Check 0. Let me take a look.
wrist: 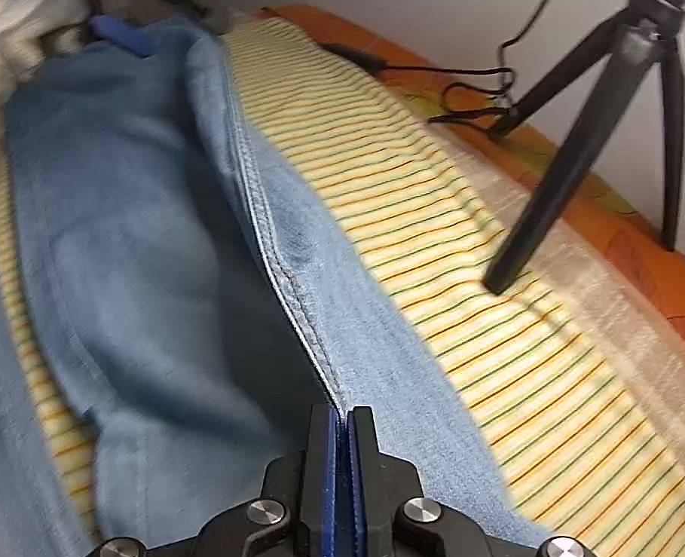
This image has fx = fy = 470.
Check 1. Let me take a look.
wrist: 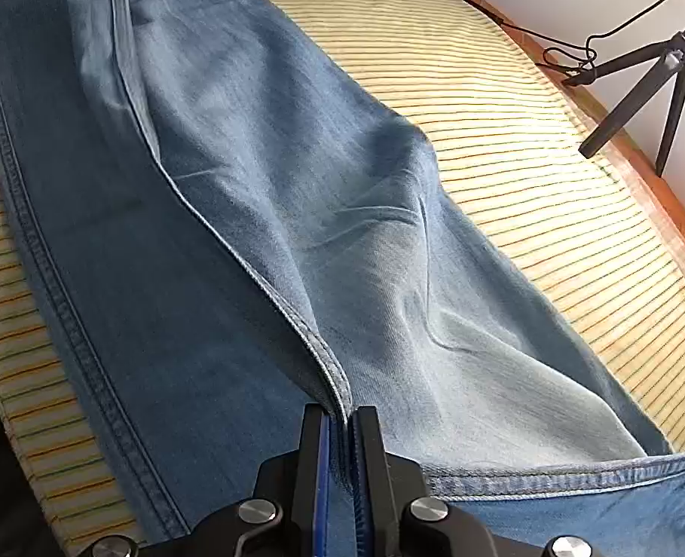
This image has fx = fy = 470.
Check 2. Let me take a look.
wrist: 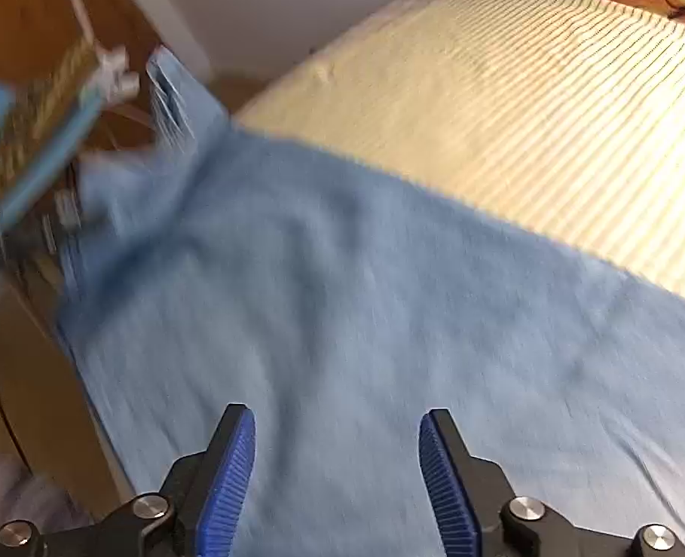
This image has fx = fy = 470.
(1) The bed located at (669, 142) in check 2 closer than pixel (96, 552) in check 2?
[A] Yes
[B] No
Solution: [B] No
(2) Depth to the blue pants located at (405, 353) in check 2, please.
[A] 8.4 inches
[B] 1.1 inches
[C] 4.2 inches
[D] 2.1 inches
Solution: [A] 8.4 inches
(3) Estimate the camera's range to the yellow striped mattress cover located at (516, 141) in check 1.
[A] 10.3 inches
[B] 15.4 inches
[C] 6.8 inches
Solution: [B] 15.4 inches
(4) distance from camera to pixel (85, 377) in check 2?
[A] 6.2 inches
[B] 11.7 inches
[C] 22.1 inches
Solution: [B] 11.7 inches
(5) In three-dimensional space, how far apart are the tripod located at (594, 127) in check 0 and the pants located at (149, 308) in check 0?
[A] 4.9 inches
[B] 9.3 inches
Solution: [B] 9.3 inches
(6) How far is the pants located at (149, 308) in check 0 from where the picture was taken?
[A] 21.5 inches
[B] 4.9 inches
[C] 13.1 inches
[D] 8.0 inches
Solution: [D] 8.0 inches
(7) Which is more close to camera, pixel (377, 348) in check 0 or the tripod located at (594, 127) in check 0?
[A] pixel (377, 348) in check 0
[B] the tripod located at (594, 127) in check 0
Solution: [A] pixel (377, 348) in check 0
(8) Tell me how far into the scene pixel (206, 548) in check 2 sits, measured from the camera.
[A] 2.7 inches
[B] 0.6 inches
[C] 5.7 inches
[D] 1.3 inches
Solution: [A] 2.7 inches
